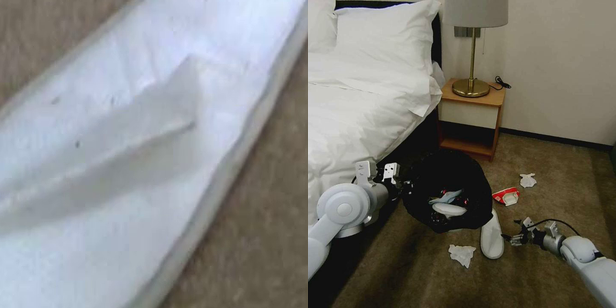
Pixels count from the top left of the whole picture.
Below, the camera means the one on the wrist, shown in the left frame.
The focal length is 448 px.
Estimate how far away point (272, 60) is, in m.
0.22
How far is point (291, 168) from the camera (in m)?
0.21
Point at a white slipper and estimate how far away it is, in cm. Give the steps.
Location: (130, 160)
Edges: (31, 81), (228, 192)
Size in pixels = sqrt((228 - 31)^2 + (192 - 81)^2) = 226 px
Actual size ≈ 10.6 cm
Depth = focal length * actual size / size in pixels = 448 * 10.6 / 226 = 21.0 cm
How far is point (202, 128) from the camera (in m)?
0.19
